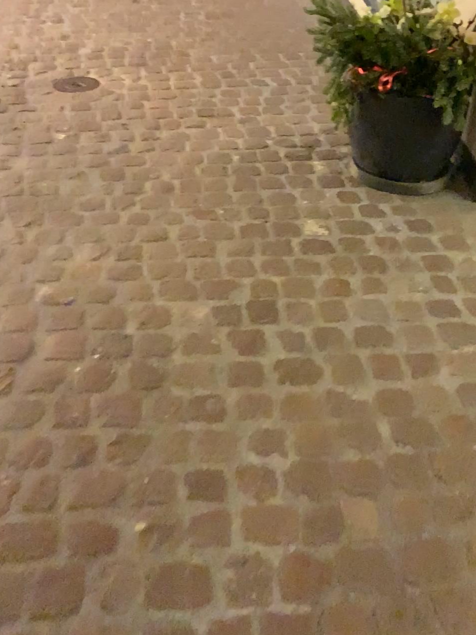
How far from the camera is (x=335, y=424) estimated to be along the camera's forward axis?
177 centimetres

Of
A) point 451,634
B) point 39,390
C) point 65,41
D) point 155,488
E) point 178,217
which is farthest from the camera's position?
point 65,41

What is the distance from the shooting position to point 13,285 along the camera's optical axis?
2.19 meters

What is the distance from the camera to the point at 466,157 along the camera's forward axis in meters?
2.82

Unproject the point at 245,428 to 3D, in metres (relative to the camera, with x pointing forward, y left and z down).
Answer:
(1.75, -0.02, 0.24)

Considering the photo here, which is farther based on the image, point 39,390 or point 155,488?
point 39,390

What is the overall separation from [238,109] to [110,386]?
1.80 meters

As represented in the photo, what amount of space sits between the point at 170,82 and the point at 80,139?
705mm

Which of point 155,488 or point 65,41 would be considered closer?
point 155,488

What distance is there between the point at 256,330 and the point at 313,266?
355mm

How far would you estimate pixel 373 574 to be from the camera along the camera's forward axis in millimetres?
1461

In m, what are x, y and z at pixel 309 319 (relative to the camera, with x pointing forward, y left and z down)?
(2.08, -0.19, 0.00)

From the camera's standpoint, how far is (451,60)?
241 centimetres

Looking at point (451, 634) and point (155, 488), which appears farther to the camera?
point (155, 488)

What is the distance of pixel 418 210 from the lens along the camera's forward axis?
2591 millimetres

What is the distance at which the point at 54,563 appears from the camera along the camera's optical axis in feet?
4.81

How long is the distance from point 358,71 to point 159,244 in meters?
0.85

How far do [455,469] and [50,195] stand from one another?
161 cm

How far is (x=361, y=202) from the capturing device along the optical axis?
8.61 feet

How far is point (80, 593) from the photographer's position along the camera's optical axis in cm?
142

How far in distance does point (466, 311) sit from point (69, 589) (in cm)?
123

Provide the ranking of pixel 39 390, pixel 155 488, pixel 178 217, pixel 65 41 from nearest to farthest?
pixel 155 488 < pixel 39 390 < pixel 178 217 < pixel 65 41

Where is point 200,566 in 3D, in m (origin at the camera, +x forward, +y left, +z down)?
(1.47, 0.07, 0.44)
